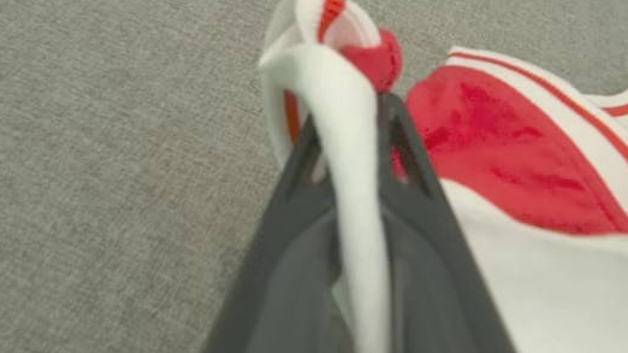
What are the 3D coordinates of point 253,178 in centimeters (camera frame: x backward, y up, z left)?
(-17.1, 0.0, 1.7)

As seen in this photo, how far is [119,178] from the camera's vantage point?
0.535 ft

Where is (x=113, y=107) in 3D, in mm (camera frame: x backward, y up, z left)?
(-174, 21, 59)

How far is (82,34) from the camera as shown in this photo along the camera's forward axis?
18.7 centimetres

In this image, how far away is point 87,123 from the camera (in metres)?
0.170

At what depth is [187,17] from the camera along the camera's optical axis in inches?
7.87

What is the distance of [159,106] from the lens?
178 mm

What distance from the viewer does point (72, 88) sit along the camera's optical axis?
0.175m

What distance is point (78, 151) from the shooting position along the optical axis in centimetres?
16.5

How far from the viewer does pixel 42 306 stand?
0.143 metres

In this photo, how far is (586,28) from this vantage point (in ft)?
0.821

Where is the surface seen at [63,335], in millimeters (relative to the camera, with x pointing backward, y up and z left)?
(-141, -35, 57)
